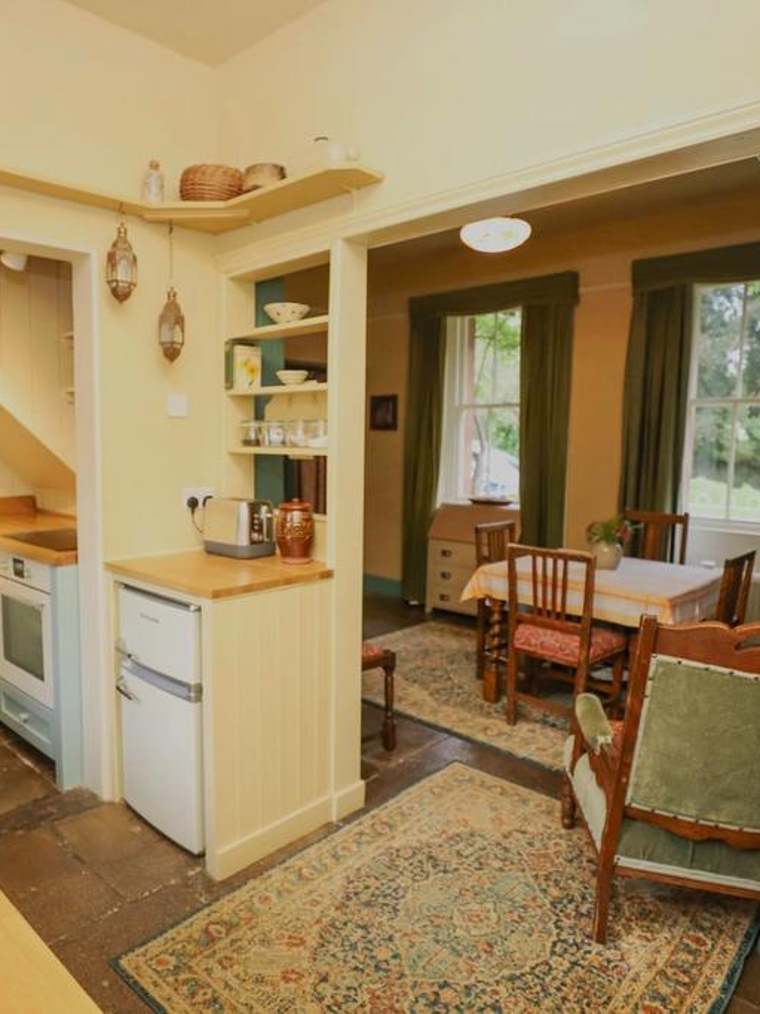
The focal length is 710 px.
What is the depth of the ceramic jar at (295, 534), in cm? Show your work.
Endpoints: (295, 498), (295, 562)
Physical size ≈ 22.2 cm
Size in the image = 562 - 498 = 64 px
Distance = focal length × physical size / size in the image = 710 × 22.2 / 64 = 246.3 cm
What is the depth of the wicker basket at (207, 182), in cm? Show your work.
Endpoints: (178, 182), (243, 182)
Physical size ≈ 22.9 cm
Size in the image = 243 - 178 = 65 px
Distance = focal length × physical size / size in the image = 710 × 22.9 / 65 = 250.1 cm
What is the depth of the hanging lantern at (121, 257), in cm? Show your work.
Endpoints: (121, 223), (121, 303)
Physical size ≈ 27.6 cm
Size in the image = 303 - 223 = 80 px
Distance = focal length × physical size / size in the image = 710 × 27.6 / 80 = 244.9 cm
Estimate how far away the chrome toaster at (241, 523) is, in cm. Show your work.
Endpoints: (198, 526), (275, 526)
Physical size ≈ 28.6 cm
Size in the image = 275 - 198 = 77 px
Distance = focal length × physical size / size in the image = 710 × 28.6 / 77 = 263.7 cm
